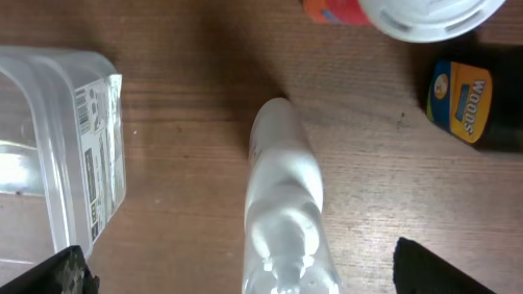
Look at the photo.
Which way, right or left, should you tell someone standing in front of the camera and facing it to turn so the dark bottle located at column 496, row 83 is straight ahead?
left
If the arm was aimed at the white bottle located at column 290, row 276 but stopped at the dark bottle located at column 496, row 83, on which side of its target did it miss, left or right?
right
